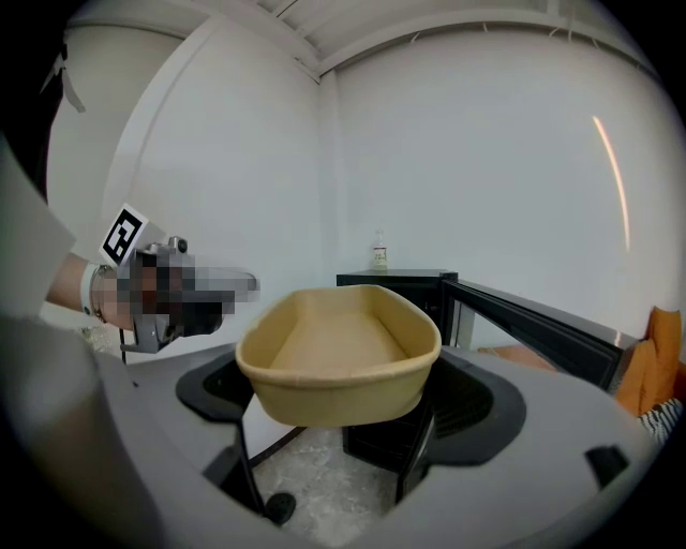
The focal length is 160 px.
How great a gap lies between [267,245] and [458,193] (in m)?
0.917

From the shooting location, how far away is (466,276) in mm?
637

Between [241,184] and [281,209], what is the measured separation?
0.731ft

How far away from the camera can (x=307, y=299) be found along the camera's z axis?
0.643 ft

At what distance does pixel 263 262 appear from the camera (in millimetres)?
677

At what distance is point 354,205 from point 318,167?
15.20 inches

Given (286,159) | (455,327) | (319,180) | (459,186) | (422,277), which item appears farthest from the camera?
(319,180)

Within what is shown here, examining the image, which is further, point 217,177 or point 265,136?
point 265,136

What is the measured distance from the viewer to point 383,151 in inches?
30.65

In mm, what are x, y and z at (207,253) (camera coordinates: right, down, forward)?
(-492, -63, 482)

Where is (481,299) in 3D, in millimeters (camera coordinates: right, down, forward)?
(199, 42, 190)

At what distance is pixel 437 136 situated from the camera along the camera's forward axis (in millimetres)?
619

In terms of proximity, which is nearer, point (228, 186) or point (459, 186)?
point (228, 186)

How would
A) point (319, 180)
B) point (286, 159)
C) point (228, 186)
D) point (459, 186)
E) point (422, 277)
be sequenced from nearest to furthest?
point (422, 277) → point (228, 186) → point (459, 186) → point (286, 159) → point (319, 180)

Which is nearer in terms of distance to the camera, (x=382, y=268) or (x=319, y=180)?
(x=382, y=268)

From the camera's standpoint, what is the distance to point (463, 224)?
2.050 ft

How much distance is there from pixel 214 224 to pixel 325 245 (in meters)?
0.605

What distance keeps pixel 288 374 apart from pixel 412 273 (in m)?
0.533

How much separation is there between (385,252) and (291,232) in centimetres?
48.7

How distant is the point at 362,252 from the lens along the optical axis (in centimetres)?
90.0

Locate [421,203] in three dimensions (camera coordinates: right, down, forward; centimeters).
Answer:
(38.2, -33.2, 71.4)

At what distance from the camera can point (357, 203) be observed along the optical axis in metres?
0.891

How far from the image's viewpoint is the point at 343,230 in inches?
36.98
